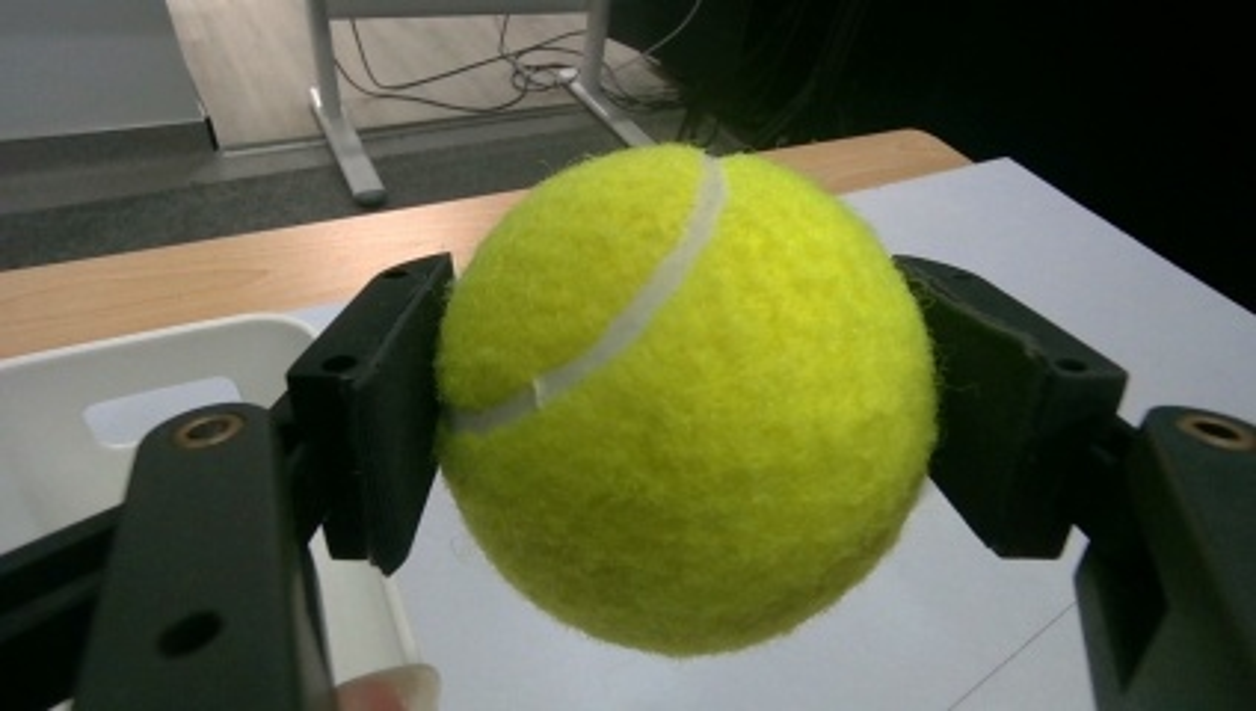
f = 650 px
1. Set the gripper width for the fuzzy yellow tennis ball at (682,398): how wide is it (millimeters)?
66 mm.
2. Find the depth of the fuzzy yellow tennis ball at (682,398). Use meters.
0.071 m.
